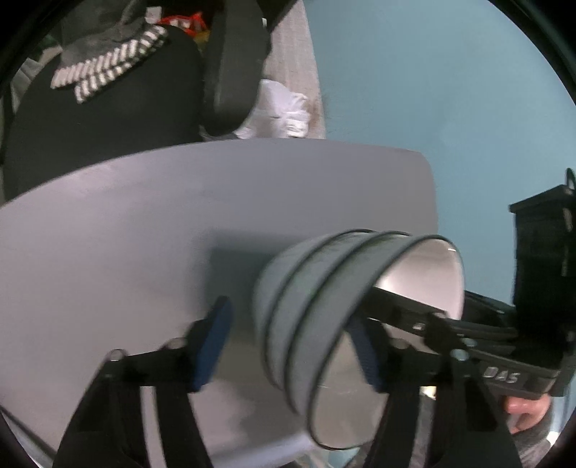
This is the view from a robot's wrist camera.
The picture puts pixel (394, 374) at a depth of 6.1 cm.
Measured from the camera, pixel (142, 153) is 10.6 cm away.
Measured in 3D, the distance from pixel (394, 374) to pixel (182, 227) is 13.3 cm.
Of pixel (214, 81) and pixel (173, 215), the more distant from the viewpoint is pixel (214, 81).
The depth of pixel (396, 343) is 7.3 cm.
